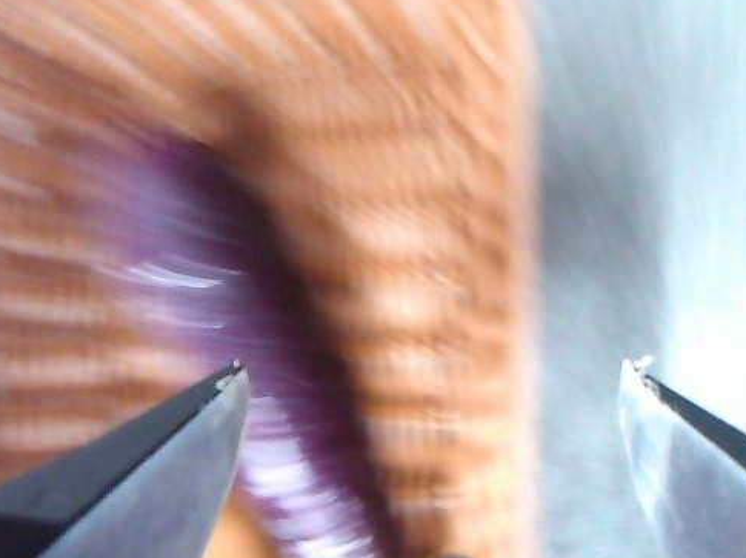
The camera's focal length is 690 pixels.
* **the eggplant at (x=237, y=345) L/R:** left
